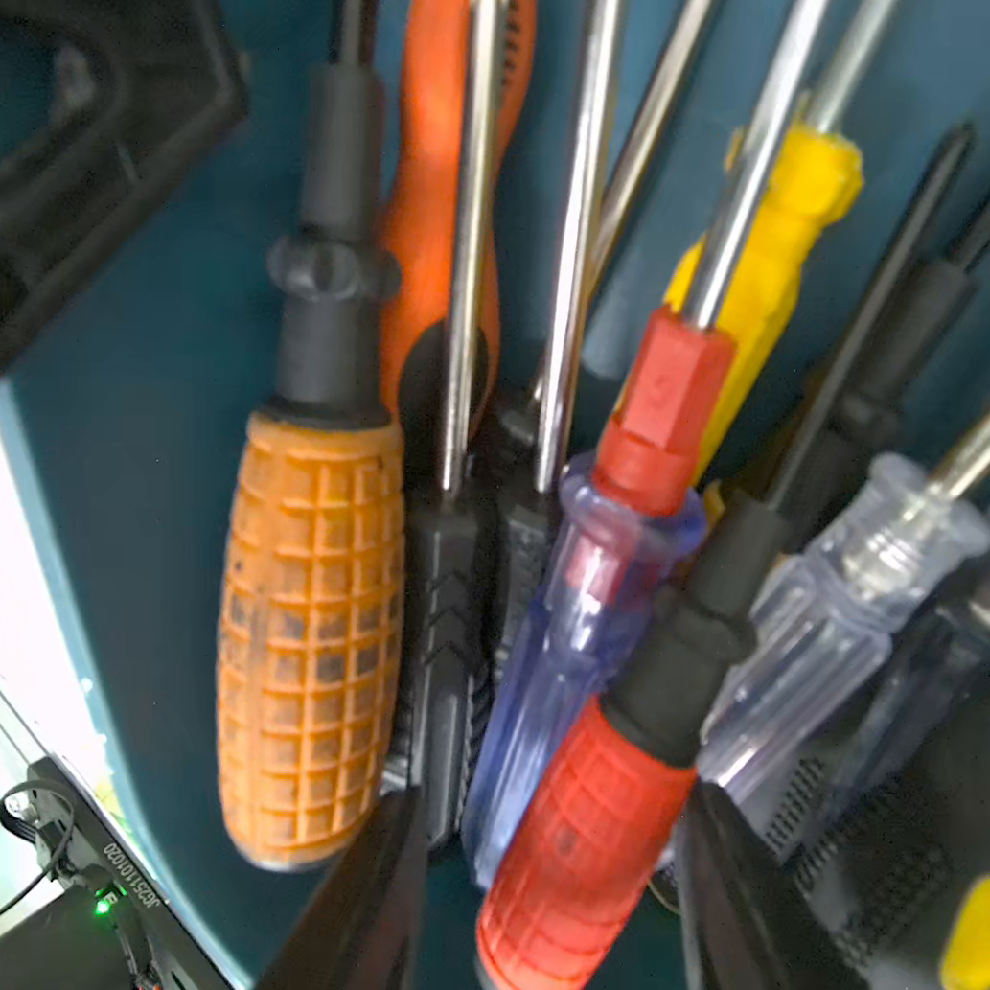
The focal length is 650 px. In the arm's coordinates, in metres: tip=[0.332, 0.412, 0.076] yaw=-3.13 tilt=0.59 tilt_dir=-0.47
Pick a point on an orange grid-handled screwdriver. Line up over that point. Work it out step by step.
Orange grid-handled screwdriver: pixel (315, 639)
Going straight down, the gripper lands at: (545, 826)
Gap right in the picture ~ -0.029 m
Gap up in the picture ~ 0.027 m
Picture right, in the arm's axes = (cos(yaw), sin(yaw)) = (cos(-3.13), sin(-3.13)) = (-1.000, -0.012)
Picture up, in the arm's axes = (-sin(yaw), cos(yaw)) = (0.012, -1.000)
Move = gap right * picture right + gap up * picture up = -0.029 * (-1.000, -0.012) + 0.027 * (0.012, -1.000) = (0.029, -0.027) m
New position = tip + move = (0.332, 0.412) + (0.029, -0.027) = (0.361, 0.385) m
Length of the move = sqrt(0.029**2 + (-0.027)**2) = 0.040 m
Lined up already (within 0.02 m)? 0.040 >= 0.02, so no
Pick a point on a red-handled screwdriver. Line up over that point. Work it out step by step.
Red-handled screwdriver: pixel (587, 850)
Going straight down, the gripper lands at: (545, 826)
Gap right in the picture ~ 0.008 m
Gap up in the picture ~ 0.003 m
Picture right, in the arm's axes = (cos(yaw), sin(yaw)) = (cos(-3.13), sin(-3.13)) = (-1.000, -0.012)
Picture up, in the arm's axes = (-sin(yaw), cos(yaw)) = (0.012, -1.000)
Move = gap right * picture right + gap up * picture up = 0.008 * (-1.000, -0.012) + 0.003 * (0.012, -1.000) = (-0.008, -0.003) m
New position = tip + move = (0.332, 0.412) + (-0.008, -0.003) = (0.324, 0.409) m
Length of the move = sqrt((-0.008)**2 + (-0.003)**2) = 0.009 m
Lined up already (within 0.02 m)? 0.009 < 0.02, so yes
